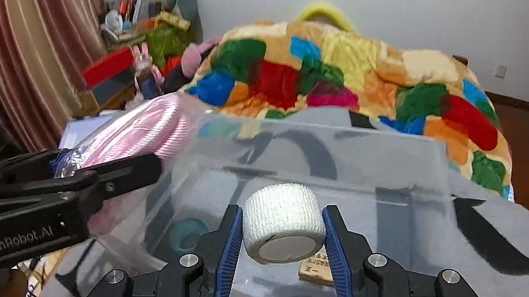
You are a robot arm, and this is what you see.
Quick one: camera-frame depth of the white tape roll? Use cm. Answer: 9.7 cm
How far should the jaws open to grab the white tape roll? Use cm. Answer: 3.4 cm
